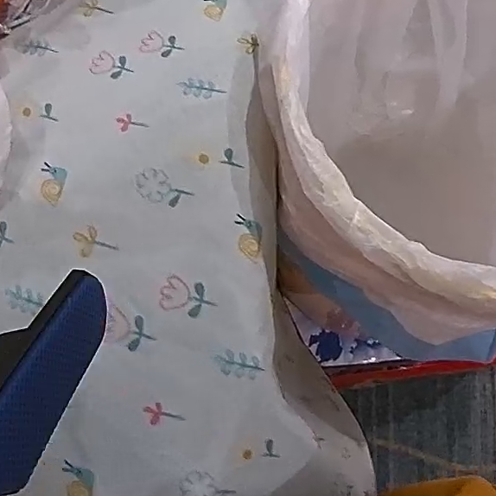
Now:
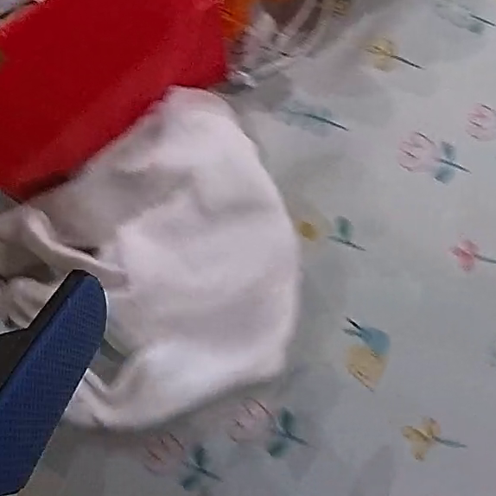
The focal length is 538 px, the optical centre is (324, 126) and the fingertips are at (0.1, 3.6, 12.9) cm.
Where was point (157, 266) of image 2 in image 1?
out of view
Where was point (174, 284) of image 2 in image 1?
out of view
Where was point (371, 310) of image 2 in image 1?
[58, 157]
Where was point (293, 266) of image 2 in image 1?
[5, 120]
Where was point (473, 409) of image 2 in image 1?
[121, 221]
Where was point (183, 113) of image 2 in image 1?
out of view
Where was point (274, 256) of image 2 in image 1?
out of view
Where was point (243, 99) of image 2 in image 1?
[2, 42]
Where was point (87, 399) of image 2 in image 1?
out of view
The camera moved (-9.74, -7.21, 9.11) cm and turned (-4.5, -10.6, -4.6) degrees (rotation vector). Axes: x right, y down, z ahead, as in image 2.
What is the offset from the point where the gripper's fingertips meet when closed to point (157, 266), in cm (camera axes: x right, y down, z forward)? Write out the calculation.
Same point in image 1: out of view, so can't triangulate
Depth ≈ 14.0 cm
Right of the camera ≈ -4.6 cm
Down from the camera ≈ 3.9 cm
Offset = (right, down, depth) - fingertips = (-4.6, 3.9, 14.0) - (0.1, 3.6, 12.9) = (-4.7, 0.3, 1.1) cm
Between the fingers? maybe
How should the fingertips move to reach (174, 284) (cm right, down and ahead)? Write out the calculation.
Same point in image 1: out of view, so can't triangulate
Depth ≈ 14.0 cm
Right of the camera ≈ -4.1 cm
Down from the camera ≈ 4.4 cm
Offset = (right, down, depth) - fingertips = (-4.1, 4.4, 14.0) - (0.1, 3.6, 12.9) = (-4.2, 0.8, 1.1) cm
Between the fingers? maybe
